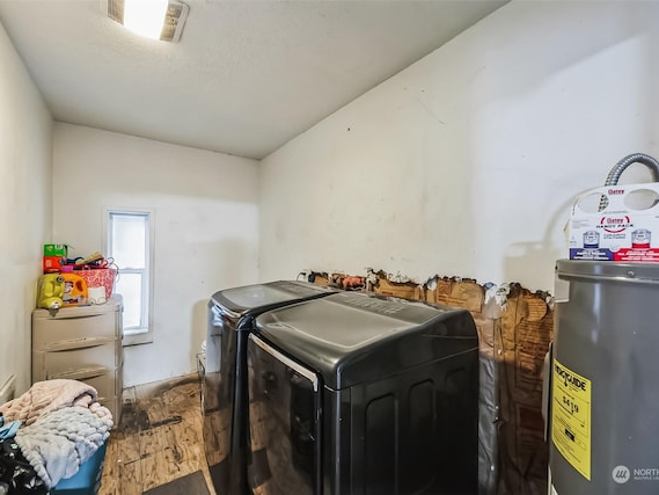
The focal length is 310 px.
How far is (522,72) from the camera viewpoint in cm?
123

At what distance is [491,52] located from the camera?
1.33 metres

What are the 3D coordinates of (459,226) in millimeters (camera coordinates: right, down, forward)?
(611, -98, 1440)

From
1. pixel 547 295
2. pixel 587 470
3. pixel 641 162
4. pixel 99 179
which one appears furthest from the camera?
pixel 99 179

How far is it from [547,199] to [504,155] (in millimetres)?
257

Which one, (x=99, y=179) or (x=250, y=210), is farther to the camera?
(x=250, y=210)

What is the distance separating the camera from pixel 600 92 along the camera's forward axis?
1036 millimetres

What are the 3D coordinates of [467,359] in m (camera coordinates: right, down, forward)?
(0.48, 0.39, 1.07)

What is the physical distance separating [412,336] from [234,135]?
2.56m

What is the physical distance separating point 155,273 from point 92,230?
65 cm

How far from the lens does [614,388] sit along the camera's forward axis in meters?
0.63

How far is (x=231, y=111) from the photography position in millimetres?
2340

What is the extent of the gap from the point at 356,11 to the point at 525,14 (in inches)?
26.7

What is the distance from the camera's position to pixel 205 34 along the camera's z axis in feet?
4.87

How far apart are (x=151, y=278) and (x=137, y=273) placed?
16 cm

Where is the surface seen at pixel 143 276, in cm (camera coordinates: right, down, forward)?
(-186, 29, 304)

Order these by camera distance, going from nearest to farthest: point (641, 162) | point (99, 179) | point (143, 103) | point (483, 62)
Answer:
point (641, 162) → point (483, 62) → point (143, 103) → point (99, 179)

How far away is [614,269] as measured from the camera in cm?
64

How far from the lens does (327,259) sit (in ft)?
7.84

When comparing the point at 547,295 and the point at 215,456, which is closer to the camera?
the point at 547,295

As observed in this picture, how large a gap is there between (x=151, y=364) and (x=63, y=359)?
998 mm

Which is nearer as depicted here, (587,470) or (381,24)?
(587,470)

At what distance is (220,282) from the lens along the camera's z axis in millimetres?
3367
